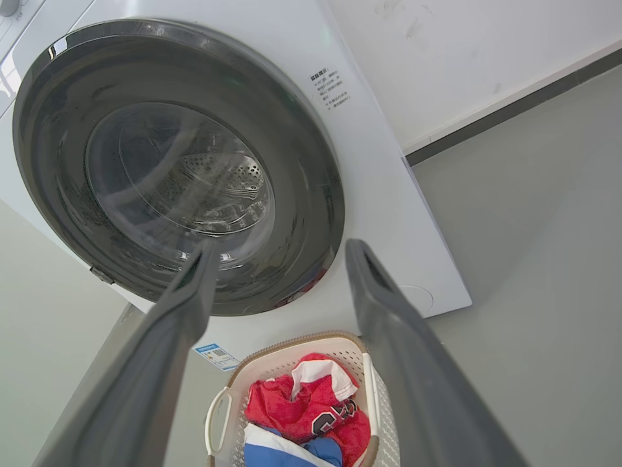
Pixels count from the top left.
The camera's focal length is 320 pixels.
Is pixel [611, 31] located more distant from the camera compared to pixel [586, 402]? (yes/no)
Yes
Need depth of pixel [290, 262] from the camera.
0.495 m
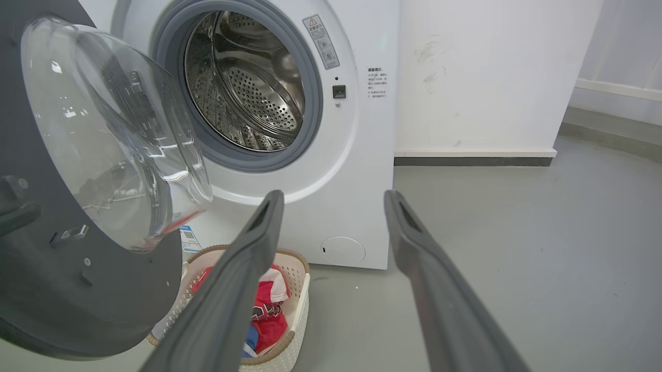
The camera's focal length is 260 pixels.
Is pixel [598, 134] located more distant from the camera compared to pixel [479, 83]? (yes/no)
Yes
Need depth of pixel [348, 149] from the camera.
0.486 m
